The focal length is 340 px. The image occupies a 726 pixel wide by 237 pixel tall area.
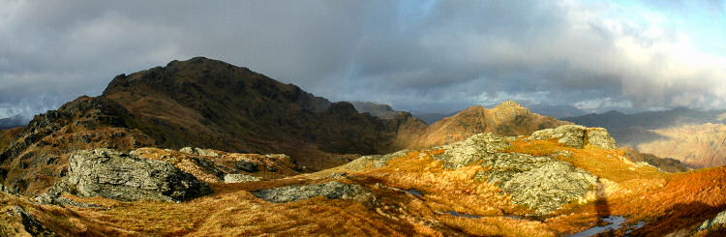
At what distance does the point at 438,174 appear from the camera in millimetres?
63750

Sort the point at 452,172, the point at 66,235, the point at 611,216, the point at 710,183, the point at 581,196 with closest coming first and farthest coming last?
the point at 66,235
the point at 710,183
the point at 611,216
the point at 581,196
the point at 452,172

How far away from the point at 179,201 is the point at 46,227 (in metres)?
20.7

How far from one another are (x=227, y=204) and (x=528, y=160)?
155 ft

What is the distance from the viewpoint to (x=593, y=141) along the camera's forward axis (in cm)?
7256

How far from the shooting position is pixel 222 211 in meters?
35.4

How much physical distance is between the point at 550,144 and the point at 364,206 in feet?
169

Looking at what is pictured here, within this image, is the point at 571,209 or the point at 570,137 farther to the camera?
the point at 570,137

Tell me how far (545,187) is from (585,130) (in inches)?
1758

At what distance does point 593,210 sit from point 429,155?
141 feet

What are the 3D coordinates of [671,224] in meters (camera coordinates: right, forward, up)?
(20.51, 22.66, -7.08)

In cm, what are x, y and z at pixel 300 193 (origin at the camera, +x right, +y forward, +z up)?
(-784, 4275, -948)

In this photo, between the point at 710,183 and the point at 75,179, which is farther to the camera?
the point at 75,179

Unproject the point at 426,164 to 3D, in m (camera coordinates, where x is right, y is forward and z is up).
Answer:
(13.43, 72.12, -9.84)

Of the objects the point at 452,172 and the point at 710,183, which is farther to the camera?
the point at 452,172

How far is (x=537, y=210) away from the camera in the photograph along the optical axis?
1538 inches

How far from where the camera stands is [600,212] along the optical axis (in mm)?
34188

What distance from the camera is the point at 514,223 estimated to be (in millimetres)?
33312

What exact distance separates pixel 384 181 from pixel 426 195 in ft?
45.7

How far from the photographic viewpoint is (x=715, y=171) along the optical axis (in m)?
27.8

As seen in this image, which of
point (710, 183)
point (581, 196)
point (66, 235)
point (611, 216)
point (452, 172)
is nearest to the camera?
point (66, 235)

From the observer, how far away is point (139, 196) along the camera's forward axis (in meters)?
40.6

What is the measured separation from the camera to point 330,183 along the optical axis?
46.4 m
